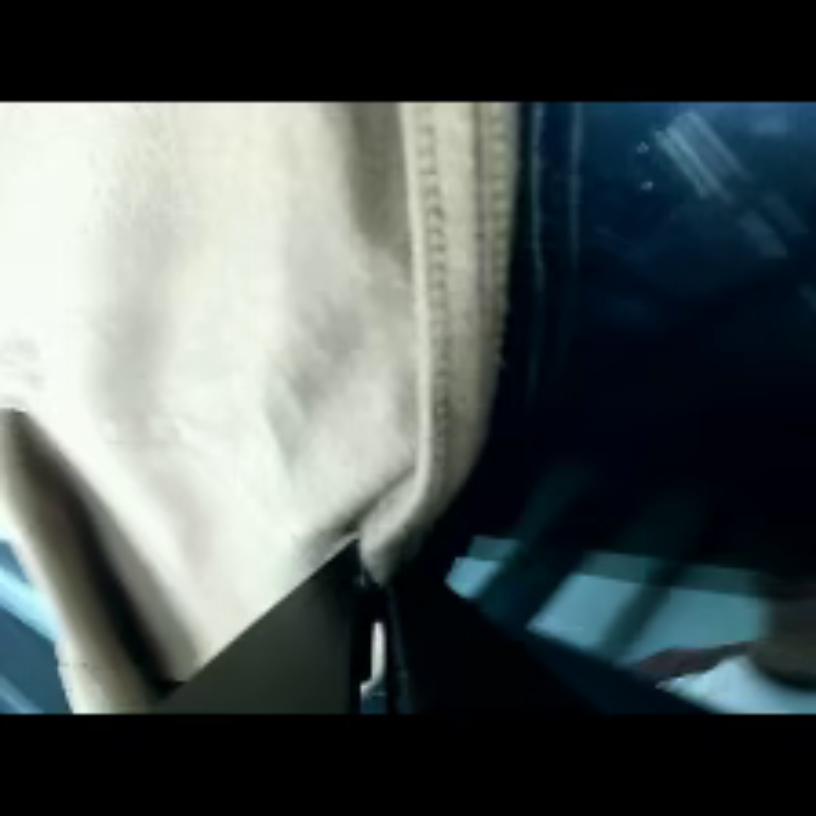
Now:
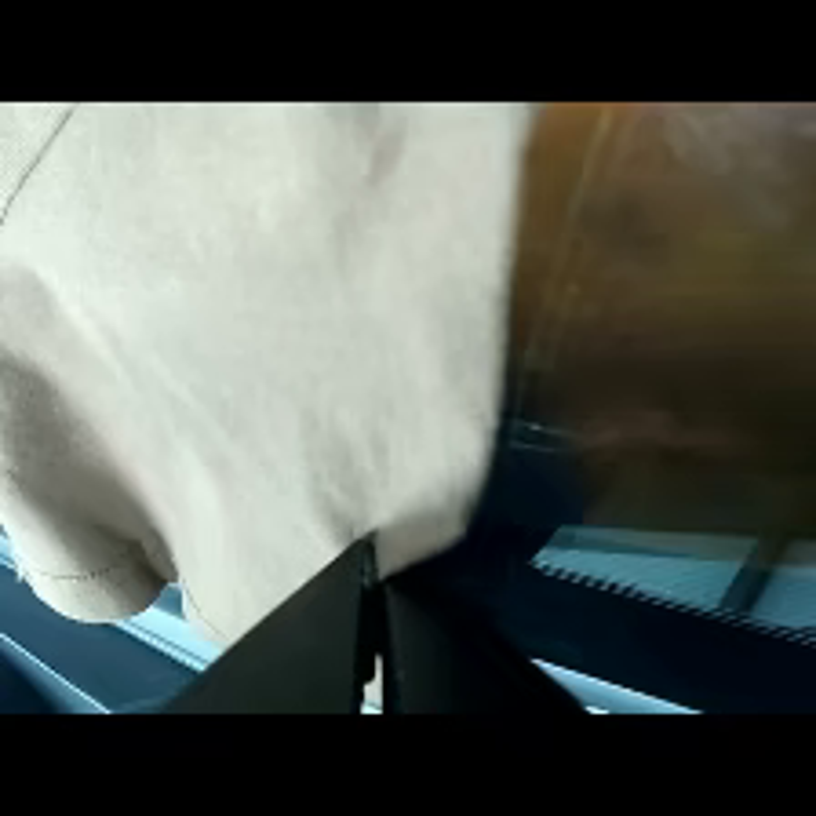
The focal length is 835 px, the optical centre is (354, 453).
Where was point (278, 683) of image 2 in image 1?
on the gripper
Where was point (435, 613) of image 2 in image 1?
on the gripper
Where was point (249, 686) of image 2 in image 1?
on the gripper
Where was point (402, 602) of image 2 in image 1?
on the gripper
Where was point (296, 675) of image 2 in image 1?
on the gripper
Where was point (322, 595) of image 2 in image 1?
on the gripper
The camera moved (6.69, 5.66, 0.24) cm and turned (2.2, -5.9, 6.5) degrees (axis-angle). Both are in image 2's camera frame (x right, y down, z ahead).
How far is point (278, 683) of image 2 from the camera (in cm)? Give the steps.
Same point in image 1: it moves with the camera, so can't triangulate
Depth by eye ~ 10.5 cm
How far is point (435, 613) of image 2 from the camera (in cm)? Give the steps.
Same point in image 1: it moves with the camera, so can't triangulate
Depth by eye ~ 12.8 cm
